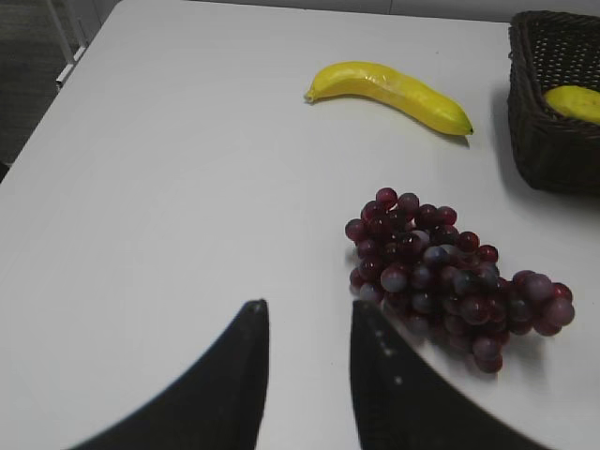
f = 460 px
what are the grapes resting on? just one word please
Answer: table
quick check: the basket near 545,149 or the point at 454,150 closer to cam? Reply in plain English.
Answer: That's the basket near 545,149.
Let me know the depth of the point at 159,193. Answer in centimetres. Reply in plain English.
Answer: Roughly 42.9 centimeters from the viewpoint.
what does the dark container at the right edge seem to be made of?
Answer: it looks like woven wicker, or plastic made to look like it.
Are the camera and the spot near 575,101 separated by more than 30 centimeters? Answer yes or no.
Answer: Yes.
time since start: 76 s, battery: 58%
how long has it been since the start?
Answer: it's been 76 seconds since the start.
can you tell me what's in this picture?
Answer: a banana and a bunch of dark red grapes lie on a white table, with a dark woven basket holding something yellow at the right and two blurry dark gripper fingers at the bottom.
